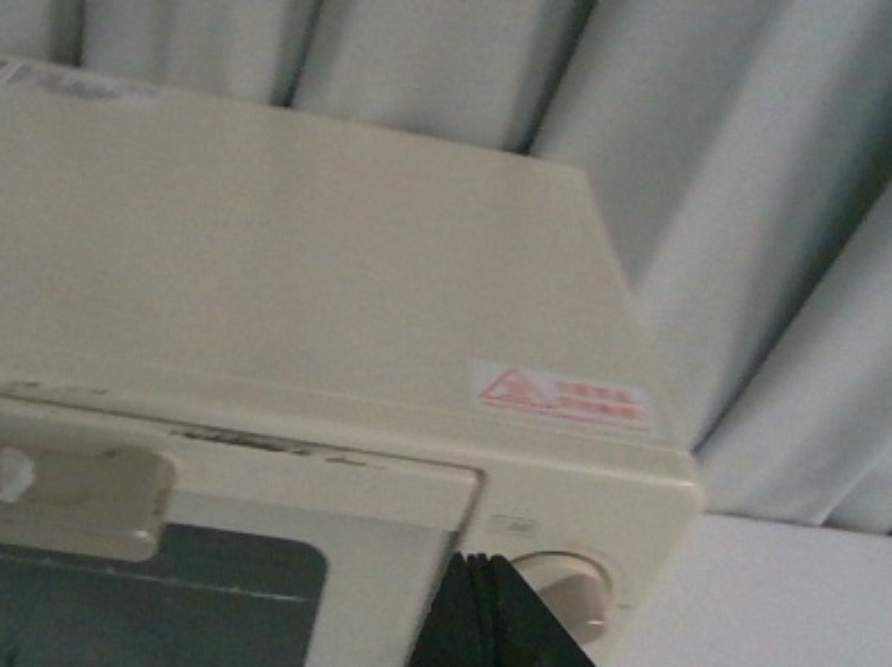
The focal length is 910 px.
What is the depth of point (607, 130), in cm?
38.4
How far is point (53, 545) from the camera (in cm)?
21.9
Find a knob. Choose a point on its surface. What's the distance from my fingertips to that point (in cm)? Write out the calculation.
Where the fingertips would meet: at (440, 575), depth ≈ 10.0 cm
Knob: at (570, 590), depth ≈ 26.0 cm
Forward = object depth - fingertip depth = 26.0 - 10.0 = 16.0 cm
Right of the fingertips ≈ 5.0 cm
Down from the fingertips ≈ 4.1 cm
Total distance = sqrt(forward^2 + right^2 + down^2) = sqrt(16.0^2 + 5.0^2 + 4.1^2) = 17.3 cm
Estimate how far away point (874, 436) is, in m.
0.493
